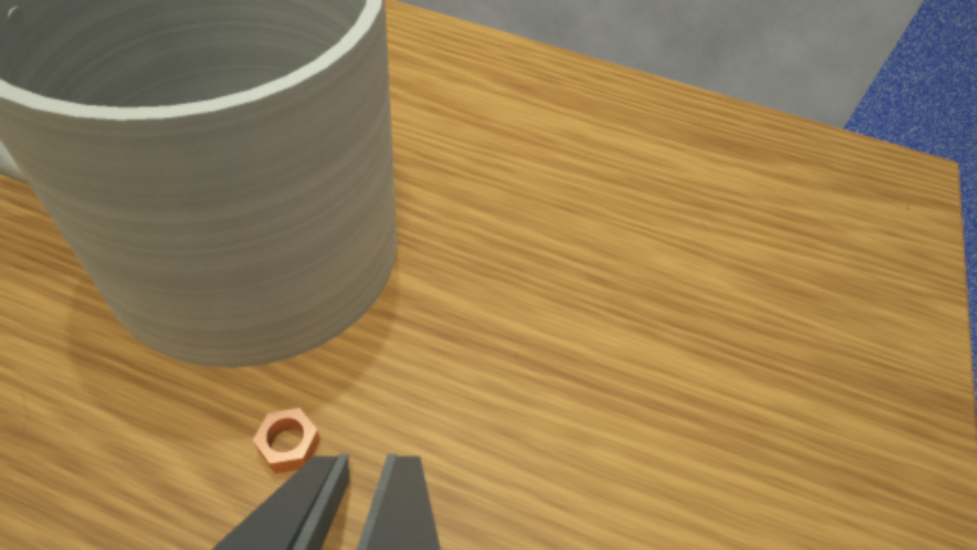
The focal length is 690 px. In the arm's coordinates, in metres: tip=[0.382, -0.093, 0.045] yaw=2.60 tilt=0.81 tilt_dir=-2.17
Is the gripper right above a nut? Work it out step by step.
Nut: at (278, 427)
Where the gripper would land if lowered straight down: (370, 476)
Error right in the picture ≈ -0.023 m
Error up in the picture ≈ 0.011 m
Picture right, in the arm's axes = (cos(yaw), sin(yaw)) = (cos(2.60), sin(2.60)) = (-0.857, 0.516)
Picture up, in the arm's axes = (-sin(yaw), cos(yaw)) = (-0.516, -0.857)
Move = error right × picture right + error up × picture up = -0.023 × (-0.857, 0.516) + 0.011 × (-0.516, -0.857) = (0.014, -0.021) m
New position = tip + move = (0.382, -0.093) + (0.014, -0.021) = (0.396, -0.114) m
Length of the move = √(0.014² + (-0.021)²) = 0.025 m
Lined up (within 0.02 m)? 0.025 ≥ 0.02, so no
